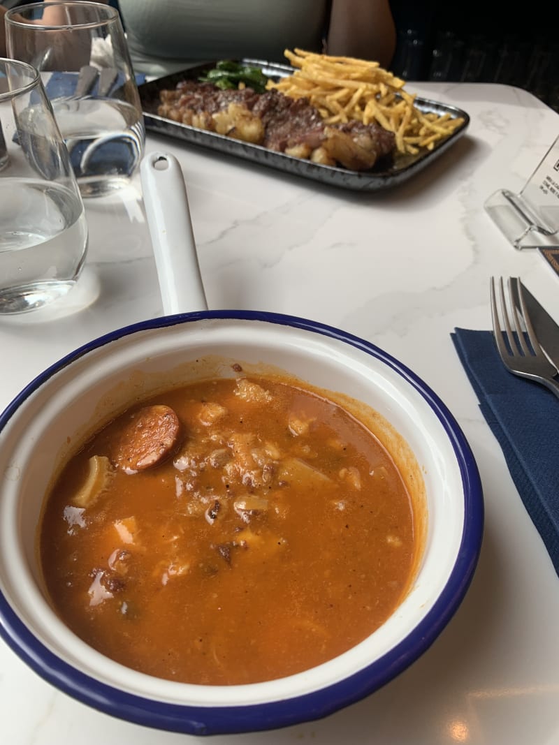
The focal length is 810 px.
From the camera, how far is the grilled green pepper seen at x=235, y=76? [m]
The grilled green pepper seen at x=235, y=76 is at a depth of 0.828 metres.
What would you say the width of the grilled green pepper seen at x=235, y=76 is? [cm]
The grilled green pepper seen at x=235, y=76 is approximately 2.7 centimetres in width.
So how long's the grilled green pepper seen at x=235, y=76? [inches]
Tip to tip, the grilled green pepper seen at x=235, y=76 measures about 2.8 inches.
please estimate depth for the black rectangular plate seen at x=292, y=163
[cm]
The camera sees the black rectangular plate seen at x=292, y=163 at a depth of 66.8 centimetres.
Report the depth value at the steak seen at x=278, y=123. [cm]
The depth of the steak seen at x=278, y=123 is 72.5 centimetres.
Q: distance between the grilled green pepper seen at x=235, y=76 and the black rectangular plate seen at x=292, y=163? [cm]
A string stretched from the grilled green pepper seen at x=235, y=76 to the black rectangular plate seen at x=292, y=163 would measure 21.4 centimetres.
